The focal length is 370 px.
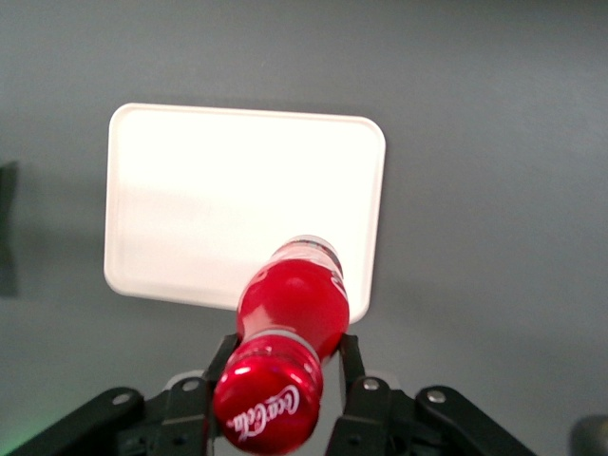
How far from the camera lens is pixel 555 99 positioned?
0.44 metres

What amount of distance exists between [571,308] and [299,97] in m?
0.44

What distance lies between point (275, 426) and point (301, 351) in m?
0.02

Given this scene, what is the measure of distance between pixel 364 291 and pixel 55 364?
0.48 meters

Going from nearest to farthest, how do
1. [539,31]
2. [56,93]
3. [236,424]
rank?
1. [236,424]
2. [539,31]
3. [56,93]

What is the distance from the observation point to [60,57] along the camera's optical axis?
0.51 meters

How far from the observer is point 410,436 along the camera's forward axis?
9.7cm

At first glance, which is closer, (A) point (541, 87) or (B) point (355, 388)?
(B) point (355, 388)

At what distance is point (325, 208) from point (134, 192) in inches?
10.70

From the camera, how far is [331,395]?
0.51 metres

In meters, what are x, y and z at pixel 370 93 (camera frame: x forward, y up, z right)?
(0.469, 0.173, 0.079)

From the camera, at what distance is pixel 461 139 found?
0.46 meters

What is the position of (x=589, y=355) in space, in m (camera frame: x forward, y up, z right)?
(0.462, -0.163, 0.358)

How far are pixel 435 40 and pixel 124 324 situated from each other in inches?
22.75

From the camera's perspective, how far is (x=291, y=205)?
49.1 cm

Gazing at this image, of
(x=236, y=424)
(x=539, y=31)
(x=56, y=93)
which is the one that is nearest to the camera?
(x=236, y=424)

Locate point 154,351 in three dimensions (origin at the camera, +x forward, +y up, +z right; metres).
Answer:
(0.535, -0.180, -0.227)

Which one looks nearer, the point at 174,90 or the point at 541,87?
the point at 541,87

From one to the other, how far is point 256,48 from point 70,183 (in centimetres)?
33.0

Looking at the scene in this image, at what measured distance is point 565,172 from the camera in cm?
44.8

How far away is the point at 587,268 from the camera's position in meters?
0.45

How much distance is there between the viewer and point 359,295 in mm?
486
